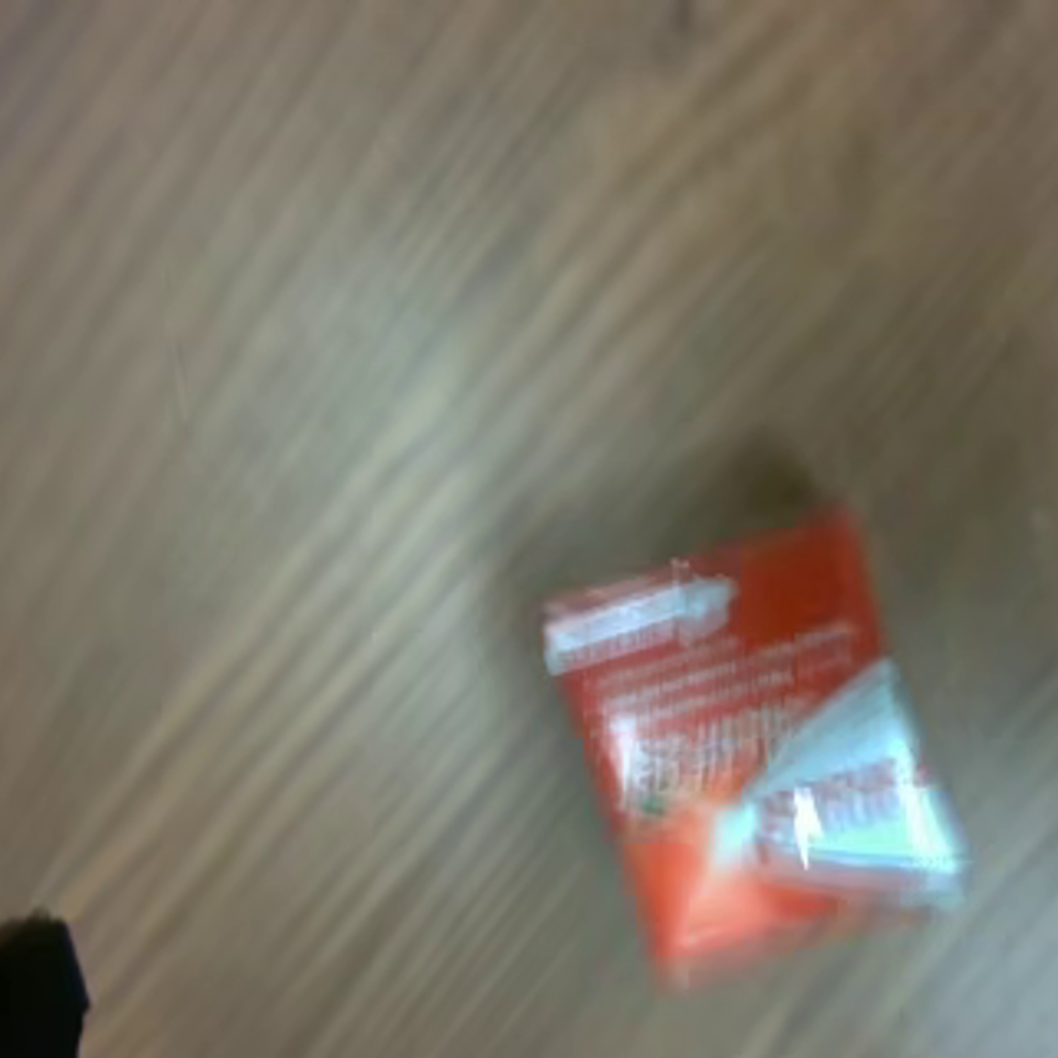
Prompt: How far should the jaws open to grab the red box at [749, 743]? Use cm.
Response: 6.7 centimeters

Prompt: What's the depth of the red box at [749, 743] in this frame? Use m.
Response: 0.227 meters

